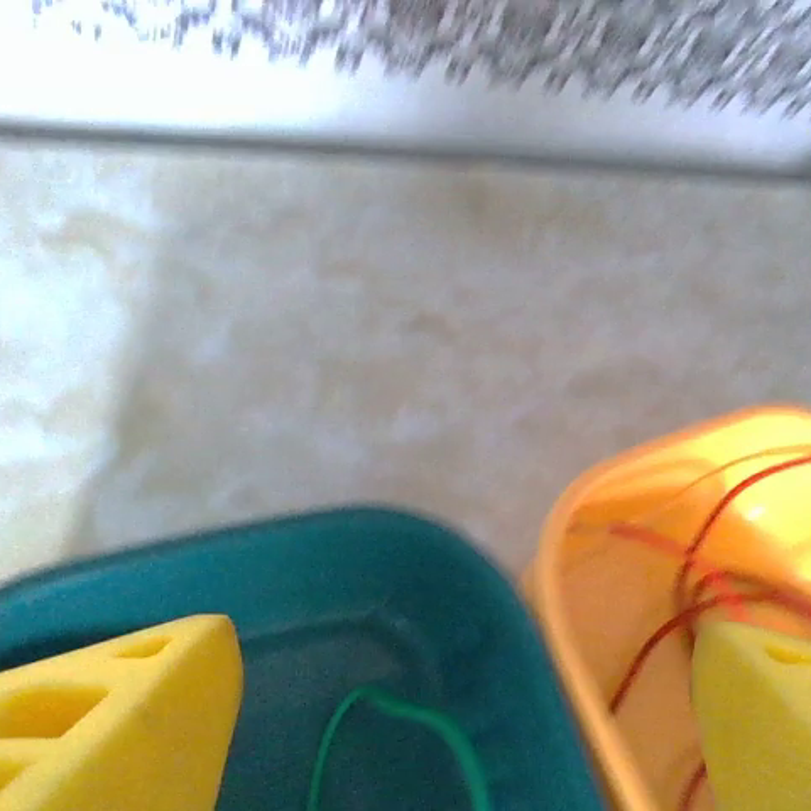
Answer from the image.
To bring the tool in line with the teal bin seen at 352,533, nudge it left.
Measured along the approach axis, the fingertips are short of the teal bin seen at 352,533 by 0.087 meters.
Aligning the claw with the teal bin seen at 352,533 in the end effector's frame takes 0.032 meters to the left and 0.043 meters down.
